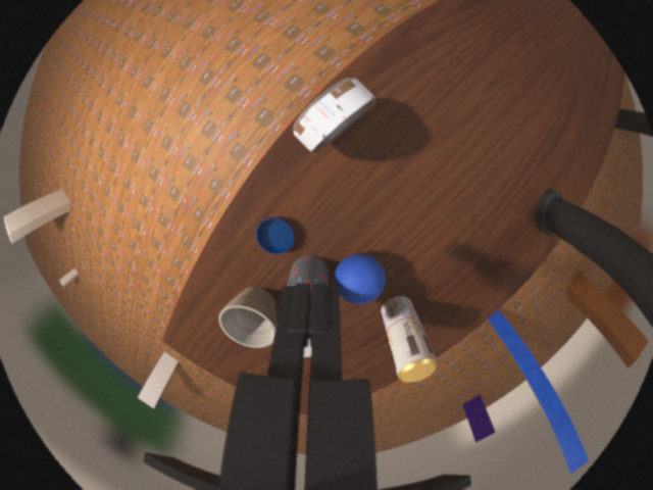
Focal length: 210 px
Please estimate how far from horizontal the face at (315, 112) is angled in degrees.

20

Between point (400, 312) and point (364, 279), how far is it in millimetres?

99

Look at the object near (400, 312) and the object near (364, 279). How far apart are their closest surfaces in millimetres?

49

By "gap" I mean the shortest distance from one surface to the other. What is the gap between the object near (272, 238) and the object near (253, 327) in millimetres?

69

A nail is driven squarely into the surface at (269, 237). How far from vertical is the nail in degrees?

1

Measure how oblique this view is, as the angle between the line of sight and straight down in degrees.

25

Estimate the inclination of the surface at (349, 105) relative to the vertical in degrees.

76

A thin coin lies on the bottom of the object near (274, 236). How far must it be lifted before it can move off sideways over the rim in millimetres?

11

